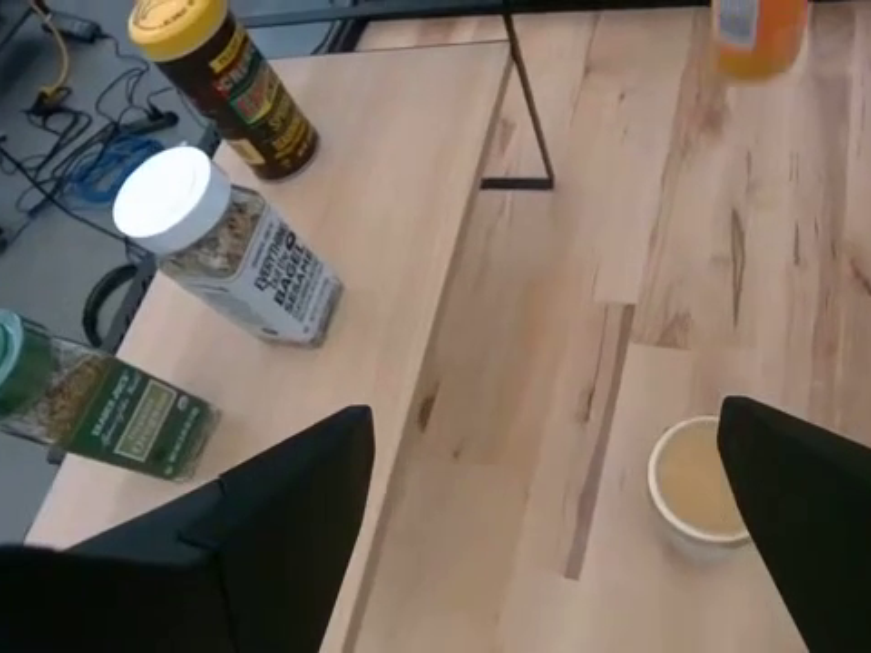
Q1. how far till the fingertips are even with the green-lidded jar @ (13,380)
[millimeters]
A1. 97 mm.

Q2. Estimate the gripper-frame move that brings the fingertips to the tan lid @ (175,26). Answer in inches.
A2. 6.5 in to the left / 3.9 in up / 8.7 in forward.

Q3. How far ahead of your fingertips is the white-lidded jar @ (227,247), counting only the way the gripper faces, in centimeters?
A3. 14.3 cm.

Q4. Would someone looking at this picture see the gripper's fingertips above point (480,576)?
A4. Yes.

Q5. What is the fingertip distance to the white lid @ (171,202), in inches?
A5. 7.5 in.

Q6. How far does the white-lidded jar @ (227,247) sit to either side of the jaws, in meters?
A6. 0.120 m to the left.

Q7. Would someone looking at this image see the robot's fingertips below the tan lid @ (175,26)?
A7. Yes.

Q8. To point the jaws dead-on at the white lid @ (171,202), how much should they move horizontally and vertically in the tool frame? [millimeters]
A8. 135 mm to the left / 26 mm up.

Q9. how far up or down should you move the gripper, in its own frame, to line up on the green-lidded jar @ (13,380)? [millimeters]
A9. 33 mm down.

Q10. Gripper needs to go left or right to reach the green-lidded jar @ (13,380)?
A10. Left.

